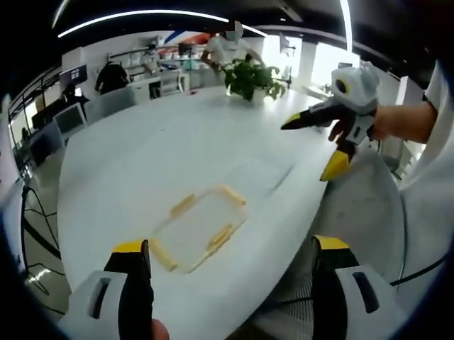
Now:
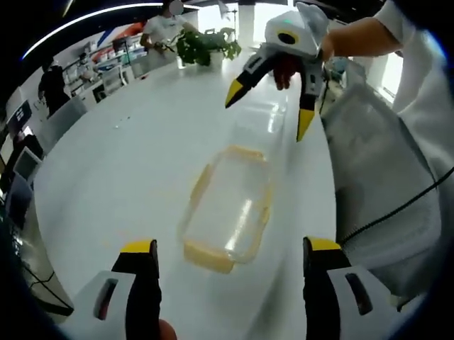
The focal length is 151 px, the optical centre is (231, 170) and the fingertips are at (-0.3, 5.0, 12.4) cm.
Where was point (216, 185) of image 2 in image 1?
[194, 212]
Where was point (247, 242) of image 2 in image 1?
[191, 259]
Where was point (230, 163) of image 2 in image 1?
[214, 199]
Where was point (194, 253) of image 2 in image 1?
[156, 250]
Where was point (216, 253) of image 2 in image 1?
[169, 257]
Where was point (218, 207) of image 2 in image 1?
[186, 228]
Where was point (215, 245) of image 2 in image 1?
[170, 252]
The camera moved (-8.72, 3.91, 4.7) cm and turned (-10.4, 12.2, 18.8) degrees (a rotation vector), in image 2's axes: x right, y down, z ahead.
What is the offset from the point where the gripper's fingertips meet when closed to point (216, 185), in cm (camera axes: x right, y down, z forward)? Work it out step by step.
In image 1: (194, 212)
Lens distortion: small
Without the rotation = (194, 212) rotated by (10.4, -12.2, -18.8) degrees = (172, 201)
Shift in x = 172 − 216 = -44 px
Pixels from centre = 172 − 231 = -59 px
Depth = (focal length × move right − pixels from centre × move ahead) / shift = (151 × (-8.72) − (-59) × 4.7) / (-44) = (-1316.72 − (-277.3)) / (-44) = -1039.42 / (-44) = 23.6 cm
Right of the camera ≈ -2.3 cm
Down from the camera ≈ 2.5 cm
Offset = (right, down, depth) − fingertips = (-2.3, 2.5, 23.6) − (-0.3, 5.0, 12.4) = (-2.0, -2.5, 11.2) cm
Would closing now pinch that exact spot? no
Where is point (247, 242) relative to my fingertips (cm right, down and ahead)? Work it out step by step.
In image 1: (191, 259)
Lens distortion: noticeable, but triangulation still works here
Without the rotation = (191, 259) rotated by (10.4, -12.2, -18.8) degrees = (187, 242)
Shift in x = 187 − 247 = -60 px
Pixels from centre = 187 − 231 = -44 px
Depth = (focal length × move right − pixels from centre × move ahead) / shift = (151 × (-8.72) − (-44) × 4.7) / (-60) = (-1316.72 − (-206.8)) / (-60) = -1109.92 / (-60) = 18.5 cm
Right of the camera ≈ 2.1 cm
Down from the camera ≈ 9.7 cm
Offset = (right, down, depth) − fingertips = (2.1, 9.7, 18.5) − (-0.3, 5.0, 12.4) = (2.4, 4.7, 6.1) cm
Would closing now pinch that exact spot? no
